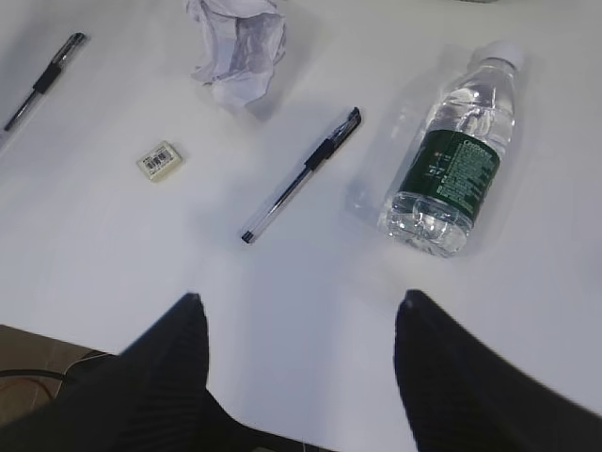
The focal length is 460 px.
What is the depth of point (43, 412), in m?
0.068
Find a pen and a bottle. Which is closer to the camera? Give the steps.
Pen: at (324, 151), depth ~ 39.3 cm
Bottle: at (431, 216), depth ~ 32.8 cm
Compare the depths: 32.8 < 39.3
Closer to the camera: bottle
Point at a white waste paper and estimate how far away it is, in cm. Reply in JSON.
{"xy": [241, 30], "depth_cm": 39.9}
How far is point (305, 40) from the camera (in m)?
0.429
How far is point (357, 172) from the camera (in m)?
0.394
